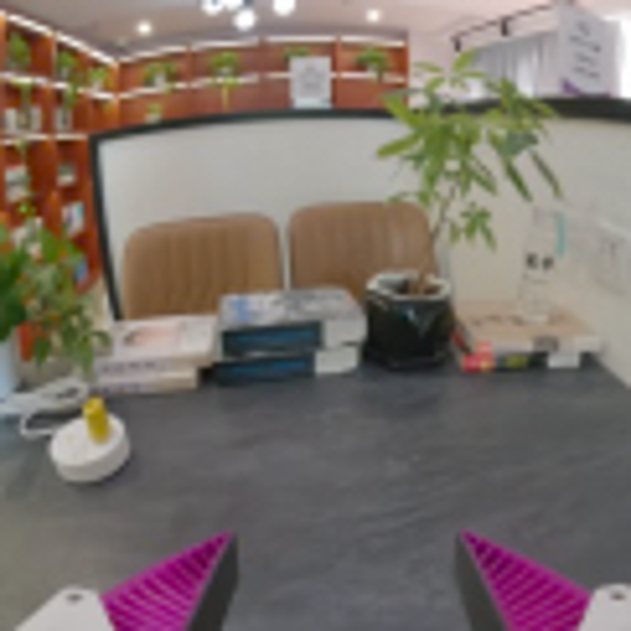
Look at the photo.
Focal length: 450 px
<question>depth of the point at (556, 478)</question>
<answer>419 mm</answer>
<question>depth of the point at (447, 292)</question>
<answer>659 mm</answer>
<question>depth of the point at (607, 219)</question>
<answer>605 mm</answer>
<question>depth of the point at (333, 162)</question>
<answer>1624 mm</answer>
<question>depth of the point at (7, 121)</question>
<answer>2220 mm</answer>
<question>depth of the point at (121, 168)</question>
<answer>1511 mm</answer>
